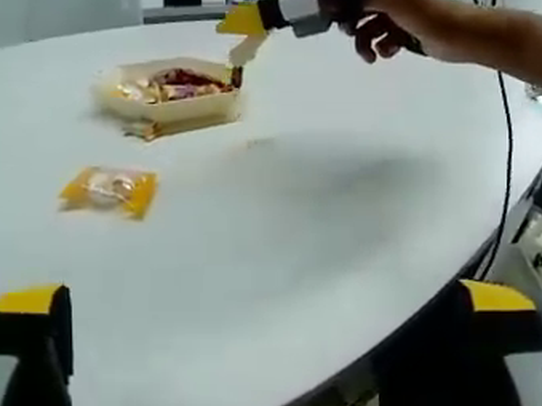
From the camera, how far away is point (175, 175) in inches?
11.35

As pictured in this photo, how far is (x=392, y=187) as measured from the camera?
0.970 feet

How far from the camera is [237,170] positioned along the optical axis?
0.303 metres

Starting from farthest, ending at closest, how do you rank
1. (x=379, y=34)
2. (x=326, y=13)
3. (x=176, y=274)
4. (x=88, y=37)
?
(x=88, y=37)
(x=379, y=34)
(x=326, y=13)
(x=176, y=274)

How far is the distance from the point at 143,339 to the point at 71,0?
1205 millimetres

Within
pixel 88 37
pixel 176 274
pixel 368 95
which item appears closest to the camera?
pixel 176 274

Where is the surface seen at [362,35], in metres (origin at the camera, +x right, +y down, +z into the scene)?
(0.087, -0.152, 0.278)

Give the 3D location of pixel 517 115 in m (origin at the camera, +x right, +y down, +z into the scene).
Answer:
(0.481, -0.142, 0.511)

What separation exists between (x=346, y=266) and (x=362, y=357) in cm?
6.7

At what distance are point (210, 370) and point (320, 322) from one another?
0.066m

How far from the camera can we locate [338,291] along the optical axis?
7.91 inches

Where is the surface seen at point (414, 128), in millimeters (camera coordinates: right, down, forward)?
(191, -92, 410)

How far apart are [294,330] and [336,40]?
948 millimetres

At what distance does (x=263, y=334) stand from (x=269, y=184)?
145mm

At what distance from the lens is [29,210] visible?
0.224 m

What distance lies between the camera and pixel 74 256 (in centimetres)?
19.8

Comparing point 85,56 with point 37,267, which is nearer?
point 37,267

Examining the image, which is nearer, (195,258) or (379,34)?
(195,258)

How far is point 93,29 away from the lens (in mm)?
947

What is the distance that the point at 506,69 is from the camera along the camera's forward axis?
0.220m

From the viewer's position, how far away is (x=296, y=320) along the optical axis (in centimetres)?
18.2

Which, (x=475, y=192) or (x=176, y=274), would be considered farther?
(x=475, y=192)

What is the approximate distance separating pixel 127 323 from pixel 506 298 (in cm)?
17.5
